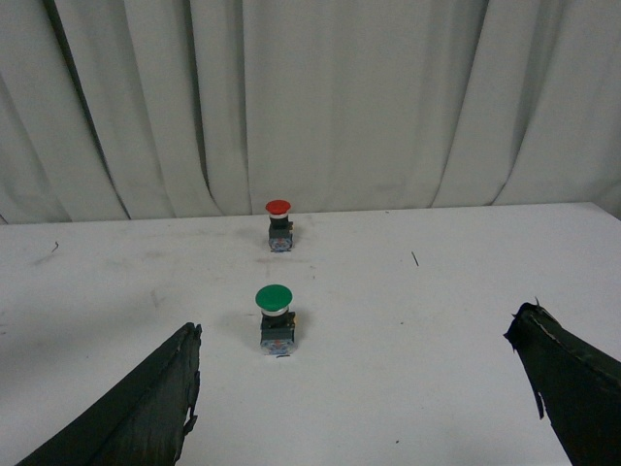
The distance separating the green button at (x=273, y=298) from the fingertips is 0.306m.
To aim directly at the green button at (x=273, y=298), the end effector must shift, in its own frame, down.
